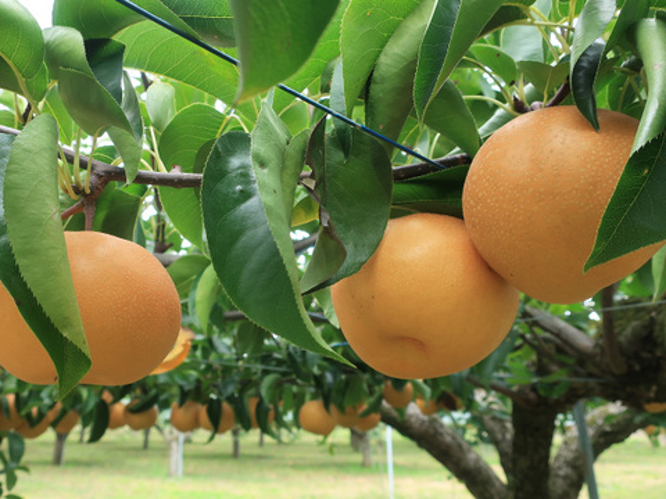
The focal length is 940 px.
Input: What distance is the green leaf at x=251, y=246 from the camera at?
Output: 473 mm
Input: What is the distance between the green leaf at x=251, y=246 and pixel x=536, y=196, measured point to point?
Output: 145 mm
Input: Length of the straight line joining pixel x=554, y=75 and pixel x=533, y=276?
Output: 115 mm
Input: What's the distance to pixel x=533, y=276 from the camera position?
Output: 480 mm
